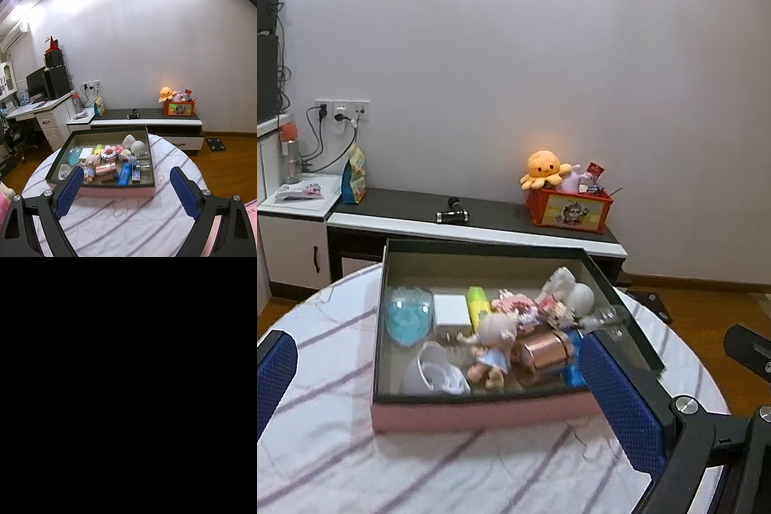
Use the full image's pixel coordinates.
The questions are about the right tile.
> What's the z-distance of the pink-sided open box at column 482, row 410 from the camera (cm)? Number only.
26.0
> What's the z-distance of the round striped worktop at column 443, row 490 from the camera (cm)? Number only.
22.3
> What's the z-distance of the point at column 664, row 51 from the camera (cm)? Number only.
129.0
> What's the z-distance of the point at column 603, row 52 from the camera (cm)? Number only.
126.7
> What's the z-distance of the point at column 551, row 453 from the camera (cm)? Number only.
27.7
